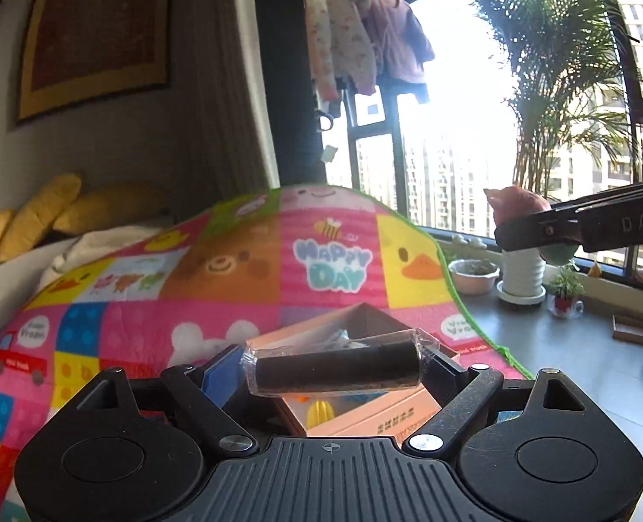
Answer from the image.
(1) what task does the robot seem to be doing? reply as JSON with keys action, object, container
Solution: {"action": "moving an item into or out of a box", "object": "dark cylinder in clear wrap", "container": "open cardboard box"}
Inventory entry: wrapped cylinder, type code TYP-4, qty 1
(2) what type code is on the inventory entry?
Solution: TYP-4
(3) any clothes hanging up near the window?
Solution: Yes, some clothes are hanging by the window.
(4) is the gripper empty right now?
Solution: No, it's holding something
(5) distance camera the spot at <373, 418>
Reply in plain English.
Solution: Maybe 28 centimetres.
